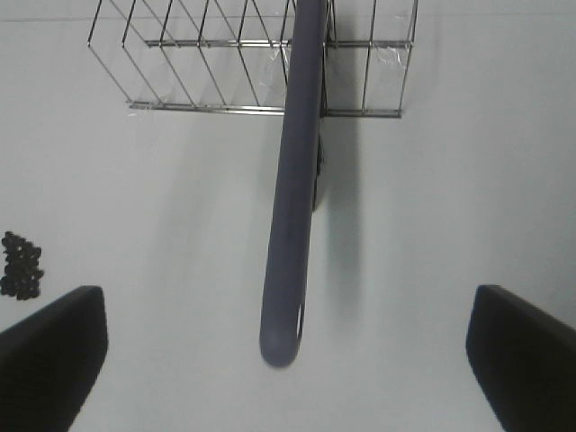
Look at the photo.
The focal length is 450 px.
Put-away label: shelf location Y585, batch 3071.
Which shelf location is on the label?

The shelf location is Y585.

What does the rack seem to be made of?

The rack seems to be made of shiny metal wire.

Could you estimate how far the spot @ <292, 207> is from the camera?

29.0 centimetres.

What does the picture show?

A long dark grey bar with a rounded end hangs over a pale surface, with a wire rack at the top, a small bumpy black object at the left and dark gripper fingers in the lower corners.

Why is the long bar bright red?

It isn't red; it's dark grey.

